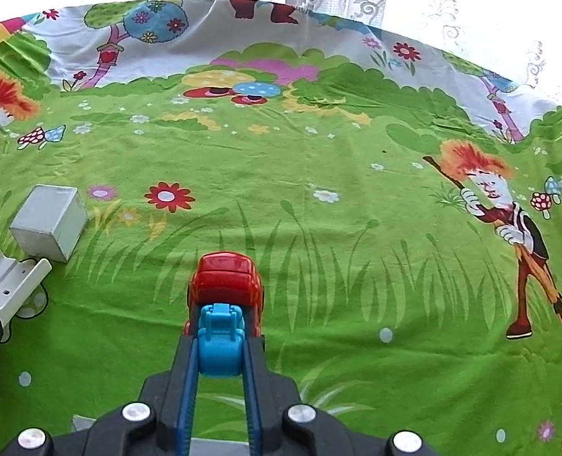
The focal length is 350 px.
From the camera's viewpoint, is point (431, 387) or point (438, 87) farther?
point (438, 87)

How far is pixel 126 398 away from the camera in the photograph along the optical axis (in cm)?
16.4

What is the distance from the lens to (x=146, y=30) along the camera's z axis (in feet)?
1.421

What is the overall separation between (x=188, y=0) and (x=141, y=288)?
1.526 feet

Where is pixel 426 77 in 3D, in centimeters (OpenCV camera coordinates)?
(22.6, -22.7, 45.8)

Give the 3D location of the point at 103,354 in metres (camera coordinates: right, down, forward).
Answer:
(-0.104, 0.076, 0.178)

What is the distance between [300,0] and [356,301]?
0.518 meters

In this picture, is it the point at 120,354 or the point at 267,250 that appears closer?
the point at 120,354

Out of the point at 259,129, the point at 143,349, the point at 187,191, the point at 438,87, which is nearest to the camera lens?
the point at 143,349

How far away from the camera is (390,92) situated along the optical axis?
17.08 inches

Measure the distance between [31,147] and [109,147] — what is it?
9.7cm

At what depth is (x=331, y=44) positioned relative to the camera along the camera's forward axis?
46.0 cm

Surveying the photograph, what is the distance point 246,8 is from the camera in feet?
1.468

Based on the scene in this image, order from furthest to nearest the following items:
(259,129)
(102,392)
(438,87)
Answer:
(438,87)
(259,129)
(102,392)

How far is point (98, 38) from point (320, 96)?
0.336m

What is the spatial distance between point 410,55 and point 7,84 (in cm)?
57.5

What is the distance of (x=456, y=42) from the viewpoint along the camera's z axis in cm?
49.3

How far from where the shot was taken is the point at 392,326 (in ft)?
0.709

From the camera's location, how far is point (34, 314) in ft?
0.598

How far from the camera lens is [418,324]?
0.724ft

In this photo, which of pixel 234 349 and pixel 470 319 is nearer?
pixel 234 349

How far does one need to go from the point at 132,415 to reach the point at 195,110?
13.34 inches

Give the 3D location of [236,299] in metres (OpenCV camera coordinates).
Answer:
(-0.017, 0.027, 0.128)
